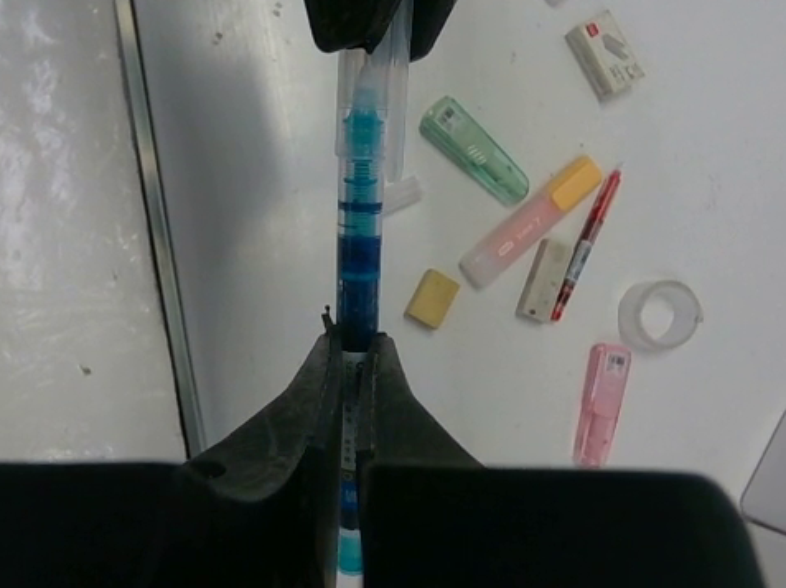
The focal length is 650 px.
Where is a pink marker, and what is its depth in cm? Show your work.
Position in the image: (559, 196)
Endpoints: (467, 278), (595, 166)
Size in the image = √((595 − 467)² + (278 − 166)²) = 170 px
True size ≈ 11.7 cm
Depth = focal length × true size / size in the image = 650 × 11.7 / 170 = 44.7 cm
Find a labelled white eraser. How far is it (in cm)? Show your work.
Position in the image: (603, 53)
Endpoints: (585, 21), (624, 90)
Size in the image = √((624 − 585)² + (90 − 21)²) = 79 px
True size ≈ 5.4 cm
Depth = focal length × true size / size in the image = 650 × 5.4 / 79 = 44.4 cm
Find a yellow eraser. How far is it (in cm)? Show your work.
Position in the image: (435, 295)
Endpoints: (421, 321), (443, 276)
Size in the image = √((443 − 421)² + (321 − 276)²) = 50 px
True size ≈ 3.2 cm
Depth = focal length × true size / size in the image = 650 × 3.2 / 50 = 41.6 cm
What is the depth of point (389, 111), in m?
0.134
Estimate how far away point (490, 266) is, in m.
0.416
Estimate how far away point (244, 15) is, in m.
0.394
